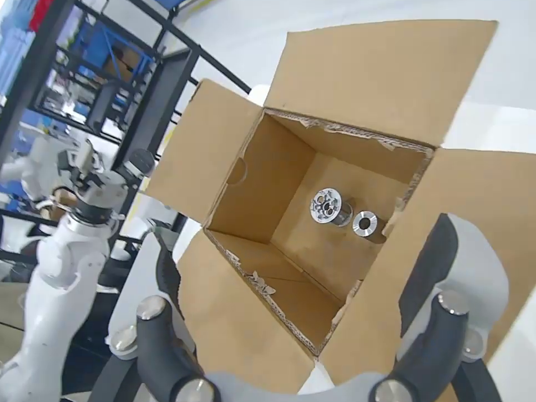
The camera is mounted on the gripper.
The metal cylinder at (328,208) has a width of 7.3 centimetres.
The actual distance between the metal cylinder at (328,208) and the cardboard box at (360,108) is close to 17.8 centimetres.
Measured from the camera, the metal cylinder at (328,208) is 43.8 centimetres away.
